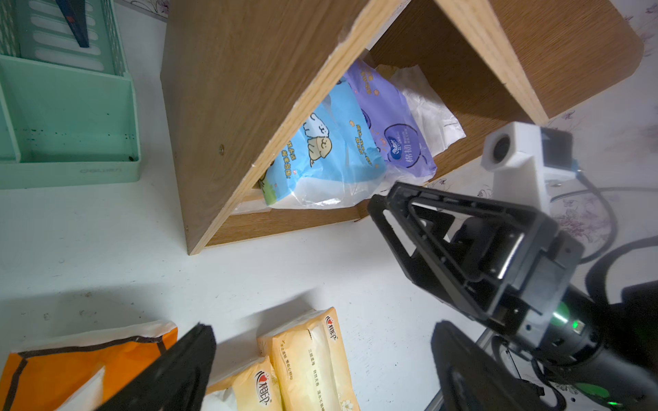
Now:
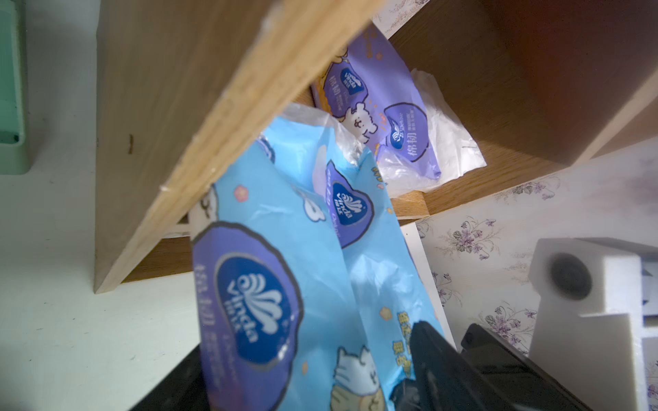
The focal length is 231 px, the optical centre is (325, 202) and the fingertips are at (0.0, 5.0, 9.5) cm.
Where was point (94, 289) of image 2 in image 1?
[188, 252]
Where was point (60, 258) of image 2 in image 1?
[165, 233]
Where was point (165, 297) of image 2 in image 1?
[231, 258]
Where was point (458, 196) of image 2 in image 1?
[450, 163]
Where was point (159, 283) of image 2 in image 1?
[226, 249]
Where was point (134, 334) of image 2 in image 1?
[216, 281]
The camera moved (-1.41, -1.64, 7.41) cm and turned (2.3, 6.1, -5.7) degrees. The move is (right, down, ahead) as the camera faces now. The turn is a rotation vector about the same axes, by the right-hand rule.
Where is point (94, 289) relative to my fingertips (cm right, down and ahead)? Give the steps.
Same point in image 1: (188, 252)
Lens distortion: small
Corrected for the turn = (188, 252) rotated by (-2.3, -6.1, 5.7) degrees = (146, 250)
Disparity in x = 146 − 94 = 52 px
Pixels from centre = 146 − 325 = -179 px
Depth = (focal length × move right − pixels from centre × move ahead) ÷ disparity = (231 × (-1.41) − (-179) × 7.41) ÷ 52 = (-325.71 − (-1326.39)) ÷ 52 = 1000.68 ÷ 52 = 19.2 cm
Right of the camera ≈ -19.3 cm
Down from the camera ≈ 6.8 cm
From the fingertips = (right, down, depth) − fingertips = (-19.3, 6.8, 19.2) − (0.0, 5.0, 9.5) = (-19.3, 1.8, 9.7) cm
Between the fingers? no
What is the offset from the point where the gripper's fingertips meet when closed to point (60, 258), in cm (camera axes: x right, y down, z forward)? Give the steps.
Same point in image 1: (165, 233)
Lens distortion: small
Corrected for the turn = (165, 233) rotated by (-2.3, -6.1, 5.7) degrees = (122, 227)
Disparity in x = 122 − 60 = 62 px
Pixels from centre = 122 − 325 = -203 px
Depth = (focal length × move right − pixels from centre × move ahead) ÷ disparity = (231 × (-1.41) − (-203) × 7.41) ÷ 62 = (-325.71 − (-1504.23)) ÷ 62 = 1178.52 ÷ 62 = 19.0 cm
Right of the camera ≈ -21.9 cm
Down from the camera ≈ 4.3 cm
From the fingertips = (right, down, depth) − fingertips = (-21.9, 4.3, 19.0) − (0.0, 5.0, 9.5) = (-21.9, -0.7, 9.5) cm
Between the fingers? no
